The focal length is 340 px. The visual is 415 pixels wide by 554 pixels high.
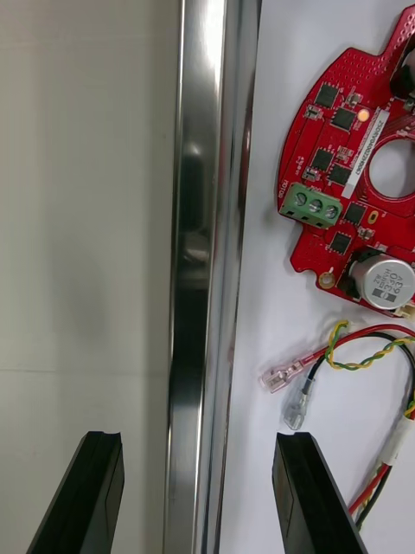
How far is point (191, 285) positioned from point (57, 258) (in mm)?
57

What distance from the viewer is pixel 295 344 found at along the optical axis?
0.432 feet

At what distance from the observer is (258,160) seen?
11.2 centimetres

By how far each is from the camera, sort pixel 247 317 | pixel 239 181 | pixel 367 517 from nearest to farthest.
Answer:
pixel 239 181, pixel 247 317, pixel 367 517

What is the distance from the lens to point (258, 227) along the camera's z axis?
0.388 feet

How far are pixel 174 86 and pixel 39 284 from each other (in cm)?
8.2

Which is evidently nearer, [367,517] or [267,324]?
[267,324]

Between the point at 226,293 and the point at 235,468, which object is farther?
the point at 235,468

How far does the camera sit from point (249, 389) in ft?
0.447

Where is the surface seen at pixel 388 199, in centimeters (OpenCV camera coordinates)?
(6.1, -2.5, 11.0)

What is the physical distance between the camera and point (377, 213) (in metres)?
0.111

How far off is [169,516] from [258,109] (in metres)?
0.138

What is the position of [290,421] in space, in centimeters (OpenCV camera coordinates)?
(3.8, 6.0, 14.2)

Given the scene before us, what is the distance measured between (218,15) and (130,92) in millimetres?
40

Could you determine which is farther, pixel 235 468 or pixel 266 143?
pixel 235 468

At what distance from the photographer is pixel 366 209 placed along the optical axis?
0.365 feet

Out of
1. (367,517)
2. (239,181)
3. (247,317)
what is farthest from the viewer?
(367,517)

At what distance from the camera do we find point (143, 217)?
0.117 m

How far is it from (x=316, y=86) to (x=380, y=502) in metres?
0.180

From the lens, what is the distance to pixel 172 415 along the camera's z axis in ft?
0.339

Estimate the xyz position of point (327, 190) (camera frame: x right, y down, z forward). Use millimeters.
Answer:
(42, -28, 112)

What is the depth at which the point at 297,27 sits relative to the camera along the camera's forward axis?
0.102 metres

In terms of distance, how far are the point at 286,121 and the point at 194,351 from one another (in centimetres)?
7.8
